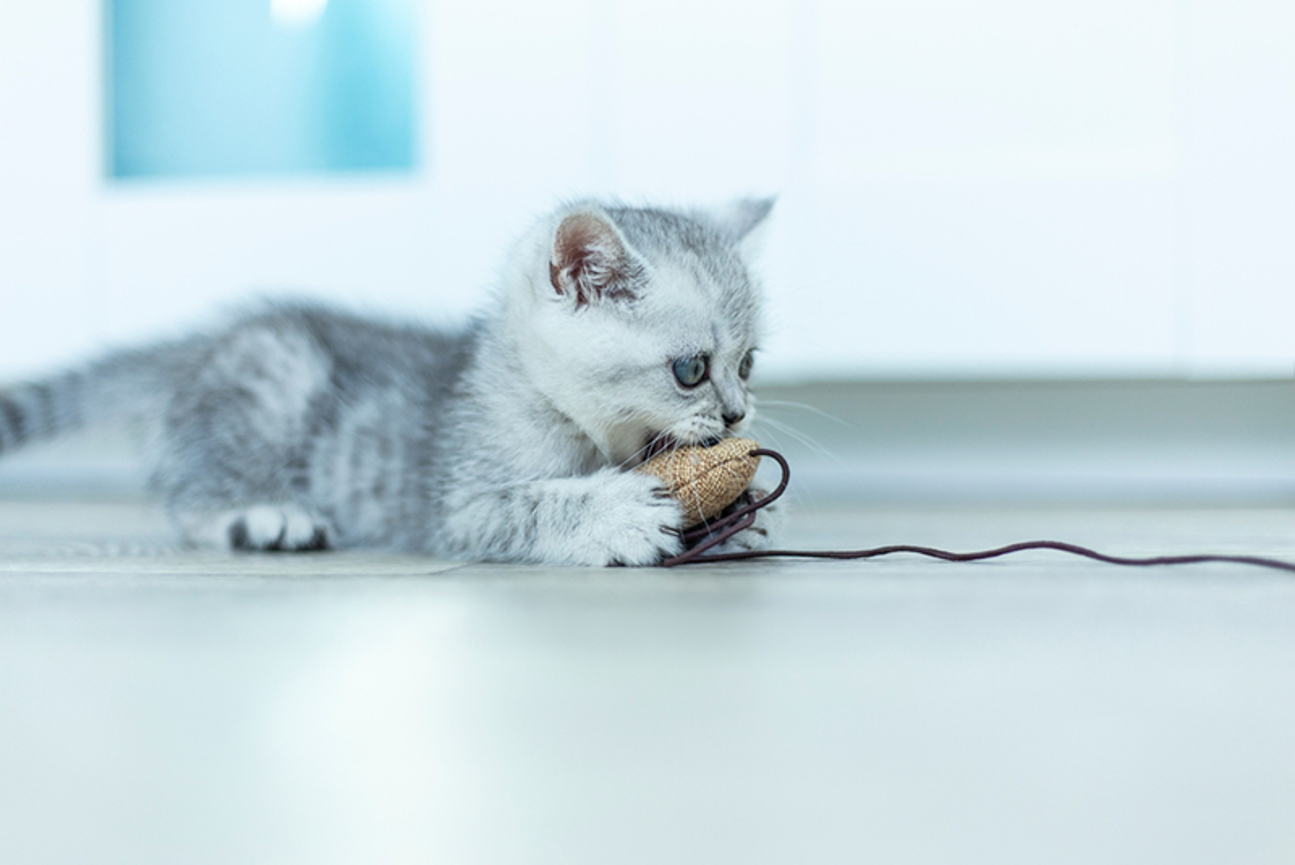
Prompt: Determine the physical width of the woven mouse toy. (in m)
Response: Around 0.025 m.

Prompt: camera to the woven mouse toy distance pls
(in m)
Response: Around 0.452 m.

